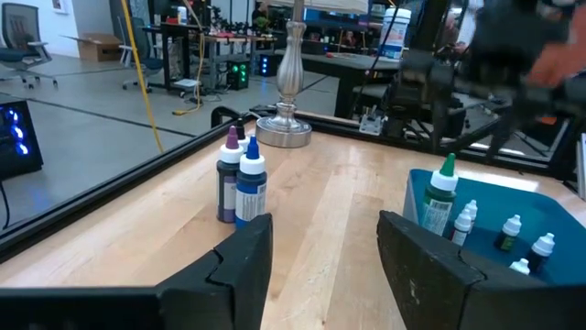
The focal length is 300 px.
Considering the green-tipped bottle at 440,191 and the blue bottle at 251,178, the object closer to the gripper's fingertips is the blue bottle.
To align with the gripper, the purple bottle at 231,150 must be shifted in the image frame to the right.
